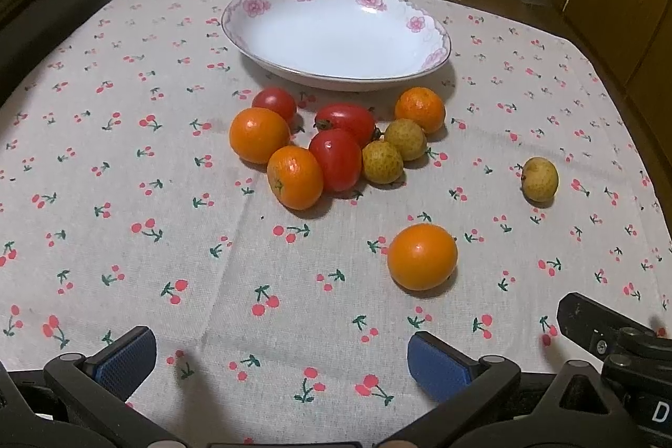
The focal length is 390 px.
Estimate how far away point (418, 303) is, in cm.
19.2
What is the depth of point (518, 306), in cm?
19.1
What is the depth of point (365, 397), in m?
0.167
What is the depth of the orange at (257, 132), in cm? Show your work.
Actual size ≈ 3.3 cm
Edge pixels: (236, 153), (277, 114)
Size in pixels = √((277 − 236)² + (153 − 114)²) = 57 px
Depth = focal length × actual size / size in pixels = 390 × 3.3 / 57 = 22.6 cm
